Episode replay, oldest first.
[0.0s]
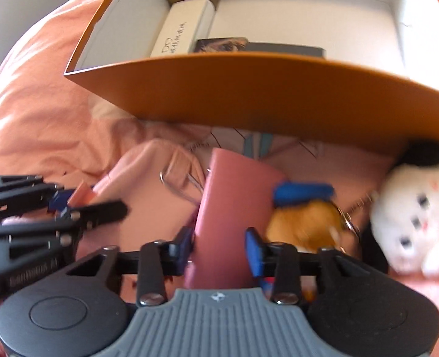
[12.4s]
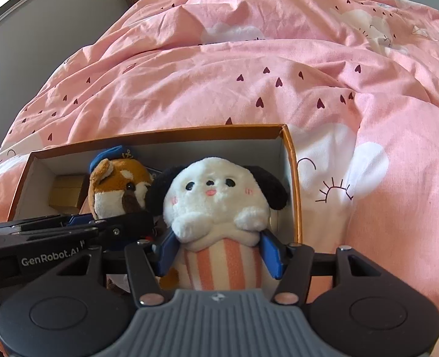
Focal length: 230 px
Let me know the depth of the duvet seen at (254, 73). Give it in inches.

11.7 inches.

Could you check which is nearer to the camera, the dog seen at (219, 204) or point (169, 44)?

The dog seen at (219, 204).

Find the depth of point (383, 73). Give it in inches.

10.0 inches.

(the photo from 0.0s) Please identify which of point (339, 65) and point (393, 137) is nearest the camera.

Point (339, 65).

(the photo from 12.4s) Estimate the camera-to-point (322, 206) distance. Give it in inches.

9.4 inches.

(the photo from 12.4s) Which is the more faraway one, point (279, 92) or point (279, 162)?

Point (279, 92).

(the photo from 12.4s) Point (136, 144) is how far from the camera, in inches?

7.7 inches.

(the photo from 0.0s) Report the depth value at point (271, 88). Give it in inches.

4.7 inches.

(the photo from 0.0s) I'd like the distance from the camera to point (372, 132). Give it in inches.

5.2 inches.

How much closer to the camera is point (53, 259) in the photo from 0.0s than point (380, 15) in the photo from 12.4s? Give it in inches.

10.2 inches.

